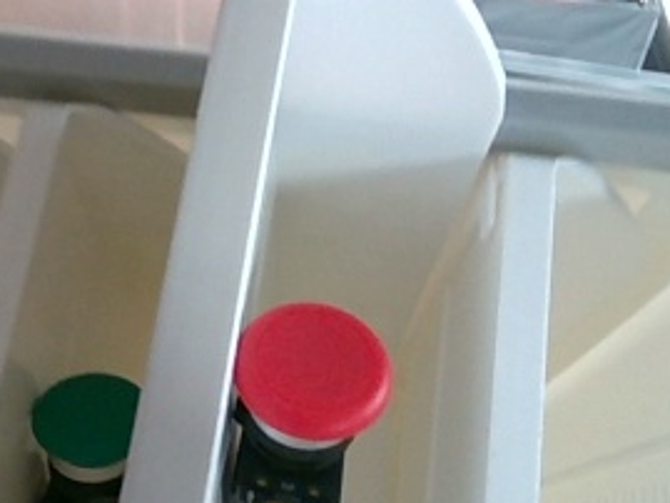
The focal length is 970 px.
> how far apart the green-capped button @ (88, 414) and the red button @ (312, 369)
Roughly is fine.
15 cm
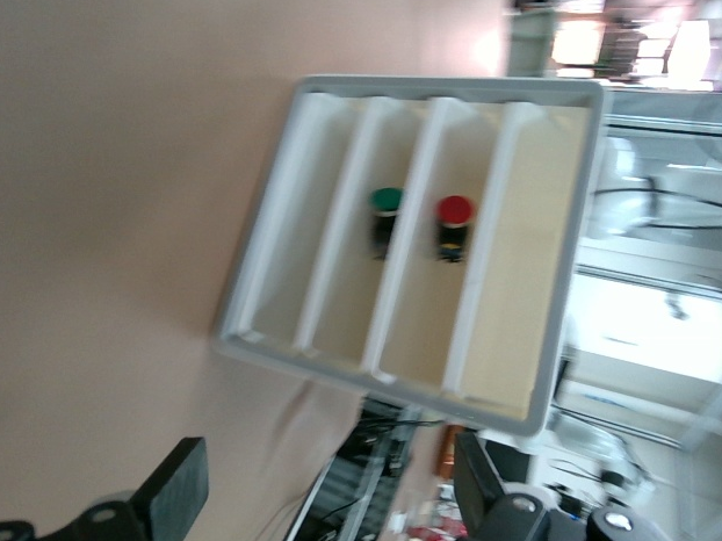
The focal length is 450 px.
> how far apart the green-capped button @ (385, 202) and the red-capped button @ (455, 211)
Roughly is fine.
7 cm
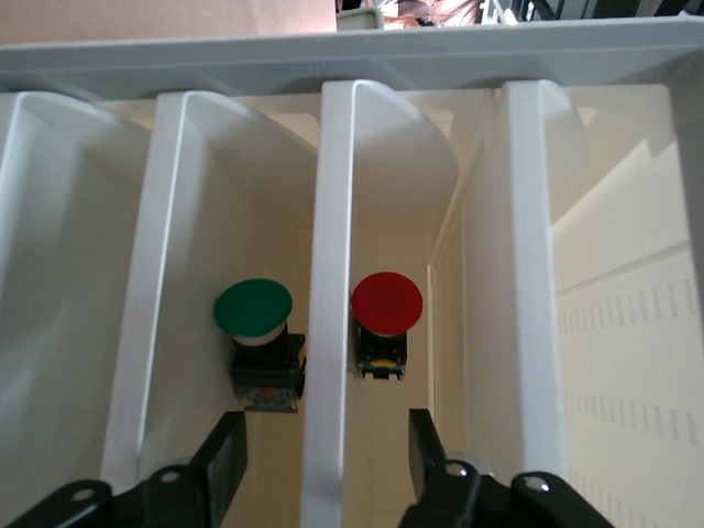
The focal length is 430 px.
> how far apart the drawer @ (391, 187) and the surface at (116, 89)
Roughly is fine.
13 cm
